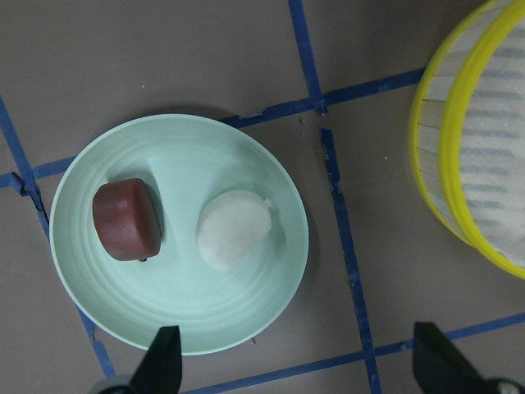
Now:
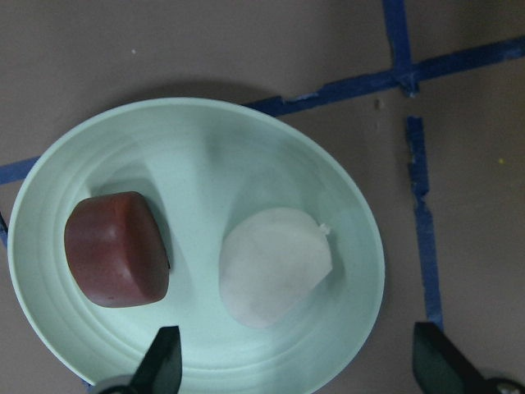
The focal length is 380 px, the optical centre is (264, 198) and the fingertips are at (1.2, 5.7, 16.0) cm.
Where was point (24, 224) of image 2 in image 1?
[62, 202]
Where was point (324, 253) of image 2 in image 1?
[267, 218]
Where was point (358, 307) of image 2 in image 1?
[294, 262]
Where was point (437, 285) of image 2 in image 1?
[353, 249]
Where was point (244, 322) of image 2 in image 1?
[212, 265]
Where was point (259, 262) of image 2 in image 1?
[222, 221]
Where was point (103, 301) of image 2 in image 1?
[117, 251]
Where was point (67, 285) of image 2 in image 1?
[88, 249]
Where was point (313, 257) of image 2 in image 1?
[260, 220]
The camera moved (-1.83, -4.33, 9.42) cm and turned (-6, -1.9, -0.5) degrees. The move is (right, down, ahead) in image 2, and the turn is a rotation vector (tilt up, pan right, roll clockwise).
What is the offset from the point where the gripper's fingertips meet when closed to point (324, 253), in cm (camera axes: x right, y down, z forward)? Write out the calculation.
Match in image 1: (267, 218)
Lens distortion: small
Corrected for the turn = (267, 218) rotated by (6, 1.9, 0.5) degrees = (280, 178)
Disparity in y = 178 − 253 = -75 px
Pixels from centre = 178 − 198 = -20 px
Depth = (focal length × move down − pixels from centre × move ahead) ÷ disparity = (380 × (-4.33) − (-20) × 9.42) ÷ (-75) = (-1645.4 − (-188.4)) ÷ (-75) = -1457 ÷ (-75) = 19.4 cm
Right of the camera = (x − centre x) × depth ÷ focal length = (324 − 264) × 19.4 ÷ 380 = 3.1 cm
Down from the camera = (y − centre y) × depth ÷ focal length = (253 − 198) × 19.4 ÷ 380 = 2.8 cm
Offset = (right, down, depth) − fingertips = (3.1, 2.8, 19.4) − (1.2, 5.7, 16.0) = (1.9, -2.9, 3.4) cm
Between the fingers? no
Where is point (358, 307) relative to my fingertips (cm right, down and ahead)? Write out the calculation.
Match in image 1: (294, 262)
Lens distortion: small
Corrected for the turn = (294, 262) rotated by (6, 1.9, 0.5) degrees = (306, 222)
Disparity in y = 222 − 307 = -85 px
Pixels from centre = 222 − 198 = 24 px
Depth = (focal length × move down − pixels from centre × move ahead) ÷ disparity = (380 × (-4.33) − 24 × 9.42) ÷ (-85) = (-1645.4 − 226.08) ÷ (-85) = -1871.48 ÷ (-85) = 22.0 cm
Right of the camera = (x − centre x) × depth ÷ focal length = (358 − 264) × 22.0 ÷ 380 = 5.4 cm
Down from the camera = (y − centre y) × depth ÷ focal length = (307 − 198) × 22.0 ÷ 380 = 6.3 cm
Offset = (right, down, depth) − fingertips = (5.4, 6.3, 22.0) − (1.2, 5.7, 16.0) = (4.2, 0.6, 6.0) cm
Between the fingers? no
